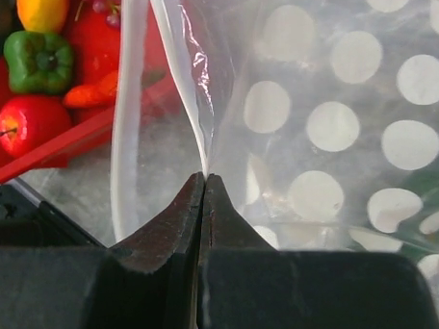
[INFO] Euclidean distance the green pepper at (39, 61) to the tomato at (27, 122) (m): 0.070
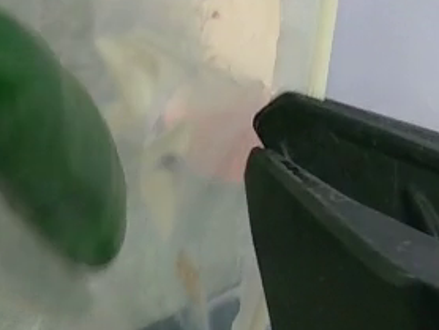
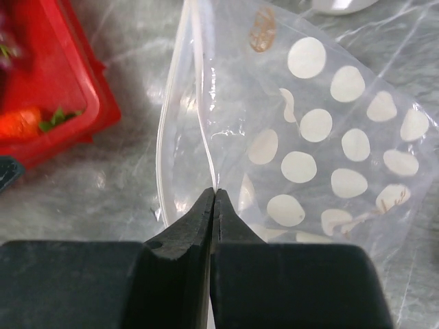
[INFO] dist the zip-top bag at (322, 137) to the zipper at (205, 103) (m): 0.135
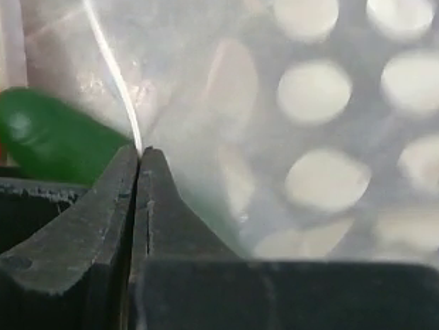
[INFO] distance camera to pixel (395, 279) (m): 0.036
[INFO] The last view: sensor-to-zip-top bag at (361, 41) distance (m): 0.301
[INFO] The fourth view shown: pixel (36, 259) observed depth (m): 0.077
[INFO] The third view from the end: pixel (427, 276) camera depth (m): 0.081
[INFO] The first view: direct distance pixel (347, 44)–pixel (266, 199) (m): 0.136
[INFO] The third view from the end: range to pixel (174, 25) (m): 0.456
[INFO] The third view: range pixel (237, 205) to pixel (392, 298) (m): 0.197
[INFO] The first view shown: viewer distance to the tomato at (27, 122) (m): 0.403
